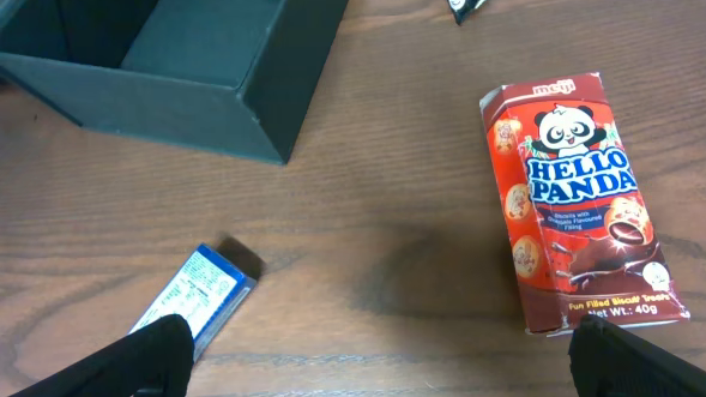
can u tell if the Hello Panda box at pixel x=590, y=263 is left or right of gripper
right

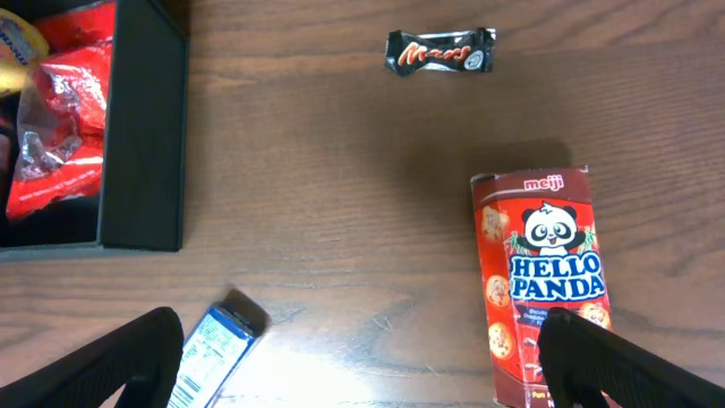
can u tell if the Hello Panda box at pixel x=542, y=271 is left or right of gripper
right

